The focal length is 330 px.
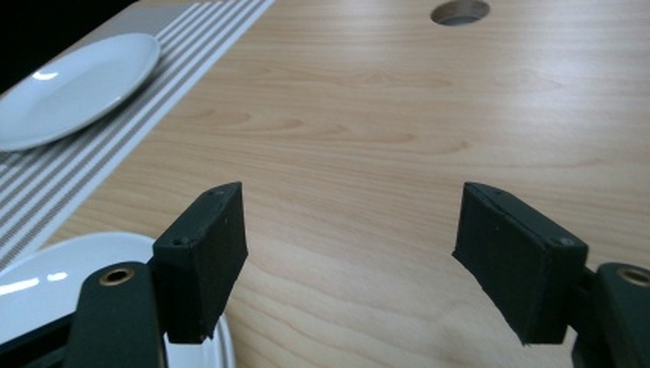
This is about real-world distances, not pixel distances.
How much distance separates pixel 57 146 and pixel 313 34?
27.5 cm

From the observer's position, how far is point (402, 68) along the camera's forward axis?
0.27m

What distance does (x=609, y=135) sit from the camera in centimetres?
18.0

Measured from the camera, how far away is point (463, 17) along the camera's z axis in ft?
0.95

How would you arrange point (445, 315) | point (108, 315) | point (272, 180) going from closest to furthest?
point (108, 315) → point (445, 315) → point (272, 180)

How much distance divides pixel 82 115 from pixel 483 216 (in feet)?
1.32

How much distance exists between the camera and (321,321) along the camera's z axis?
15.7cm

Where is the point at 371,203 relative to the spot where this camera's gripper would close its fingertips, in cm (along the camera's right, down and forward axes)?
(1.8, 0.5, 7.9)

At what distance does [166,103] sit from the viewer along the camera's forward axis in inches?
12.71

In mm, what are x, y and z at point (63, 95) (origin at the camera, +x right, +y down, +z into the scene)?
(-309, -104, 392)

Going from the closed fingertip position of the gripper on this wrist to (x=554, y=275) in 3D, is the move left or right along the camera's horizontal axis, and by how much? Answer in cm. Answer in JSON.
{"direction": "right", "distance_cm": 3.7}

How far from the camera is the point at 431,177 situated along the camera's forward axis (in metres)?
0.19

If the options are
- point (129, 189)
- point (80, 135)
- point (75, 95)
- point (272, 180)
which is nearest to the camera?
point (272, 180)

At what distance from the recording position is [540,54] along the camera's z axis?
235mm

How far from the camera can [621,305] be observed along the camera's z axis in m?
0.06

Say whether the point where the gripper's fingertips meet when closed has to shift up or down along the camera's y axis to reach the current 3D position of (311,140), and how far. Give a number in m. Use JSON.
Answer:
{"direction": "up", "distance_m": 0.037}

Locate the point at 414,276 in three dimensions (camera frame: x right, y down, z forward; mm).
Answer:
(43, 44, 159)

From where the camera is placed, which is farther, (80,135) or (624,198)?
(80,135)

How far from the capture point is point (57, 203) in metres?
0.27

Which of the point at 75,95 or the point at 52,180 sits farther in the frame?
the point at 75,95

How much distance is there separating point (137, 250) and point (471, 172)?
0.19 meters

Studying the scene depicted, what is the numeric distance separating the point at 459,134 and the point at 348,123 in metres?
0.07

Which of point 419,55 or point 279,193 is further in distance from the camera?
point 419,55

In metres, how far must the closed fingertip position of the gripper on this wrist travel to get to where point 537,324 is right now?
0.06

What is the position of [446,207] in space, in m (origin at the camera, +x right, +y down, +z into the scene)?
(0.065, 0.013, 0.177)

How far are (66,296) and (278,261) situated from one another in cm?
12.0
